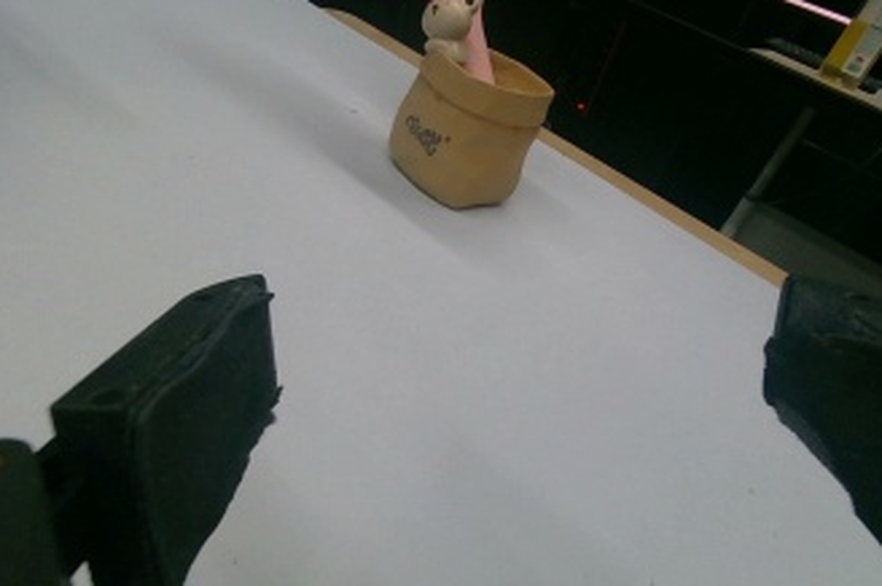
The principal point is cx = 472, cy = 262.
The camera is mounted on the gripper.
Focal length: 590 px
Suppose the camera sits at the origin with axes x right, y up, z backward. Where, in meters, is the yellow bottle?
[0.741, 0.414, -1.111]

